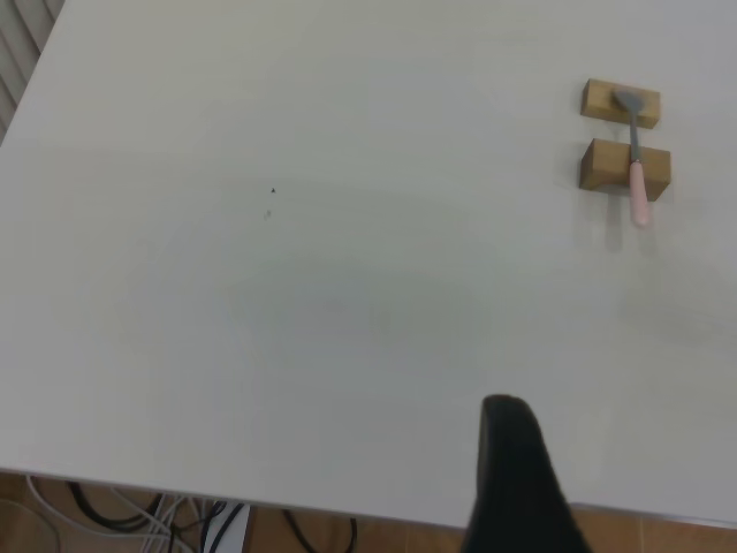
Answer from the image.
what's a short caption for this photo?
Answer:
pink-handled utensil resting on wooden blocks
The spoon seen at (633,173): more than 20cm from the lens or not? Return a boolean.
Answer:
true
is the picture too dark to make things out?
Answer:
no, it's bright enough
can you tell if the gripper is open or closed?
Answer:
can't tell, only one dark part shows
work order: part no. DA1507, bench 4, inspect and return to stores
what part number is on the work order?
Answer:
DA1507
